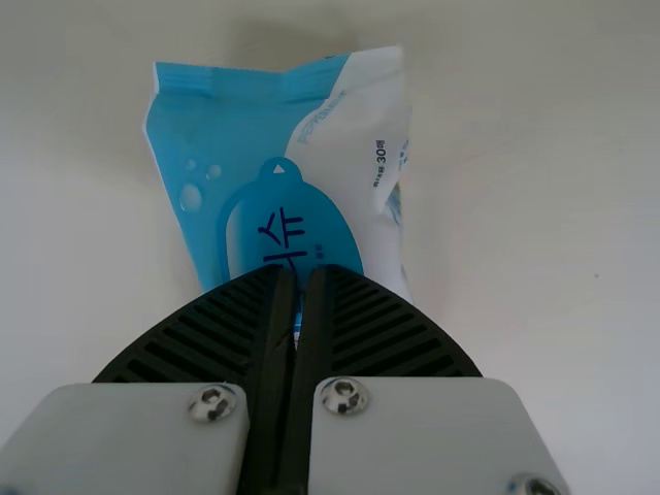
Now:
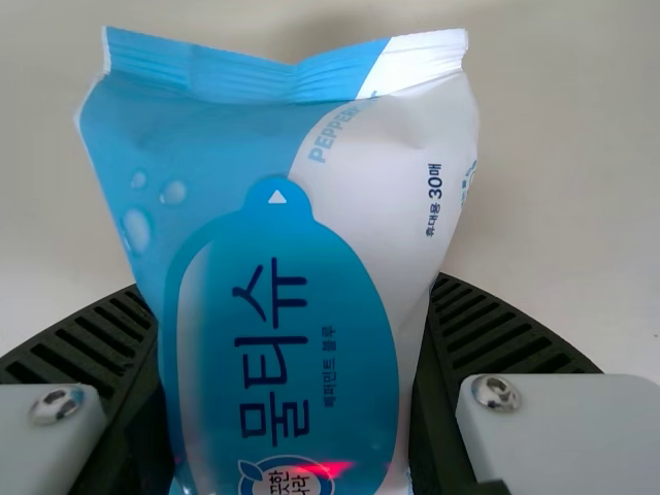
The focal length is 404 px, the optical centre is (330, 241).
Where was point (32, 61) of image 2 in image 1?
out of view
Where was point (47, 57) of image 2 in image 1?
out of view
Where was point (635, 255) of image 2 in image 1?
[544, 165]
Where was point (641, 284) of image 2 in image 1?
[545, 189]
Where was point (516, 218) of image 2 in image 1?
[451, 130]
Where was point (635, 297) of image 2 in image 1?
[539, 200]
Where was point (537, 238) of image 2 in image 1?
[467, 148]
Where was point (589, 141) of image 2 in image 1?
[520, 62]
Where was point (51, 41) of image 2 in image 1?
out of view
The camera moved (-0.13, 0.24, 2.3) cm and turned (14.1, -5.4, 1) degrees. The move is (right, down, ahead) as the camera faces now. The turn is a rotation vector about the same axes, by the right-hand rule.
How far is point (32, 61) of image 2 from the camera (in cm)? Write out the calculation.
In image 1: out of view, so can't triangulate
Depth ≈ 15.2 cm
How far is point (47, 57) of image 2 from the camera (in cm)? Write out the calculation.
In image 1: out of view, so can't triangulate
Depth ≈ 15.2 cm
